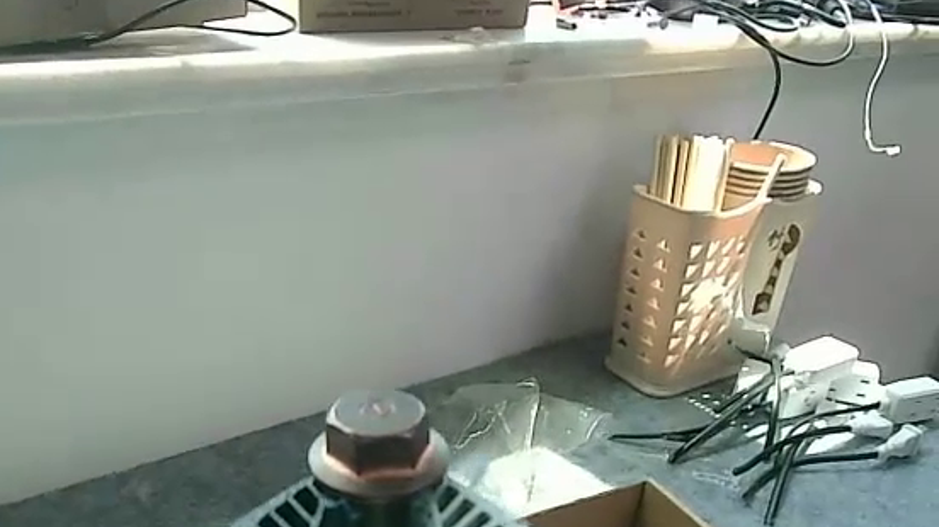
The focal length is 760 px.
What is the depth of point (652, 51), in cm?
57.1
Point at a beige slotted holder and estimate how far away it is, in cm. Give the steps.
Location: (684, 267)
Edge pixels: (619, 282), (736, 300)
Apparent span = sqrt((736 - 619)**2 + (300 - 282)**2) = 118 px
Actual span ~ 9.4 cm
Distance from the camera = focal length * actual span / apparent span = 760 * 9.4 / 118 = 60.5 cm
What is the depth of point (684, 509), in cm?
43.3
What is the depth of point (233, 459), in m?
0.548
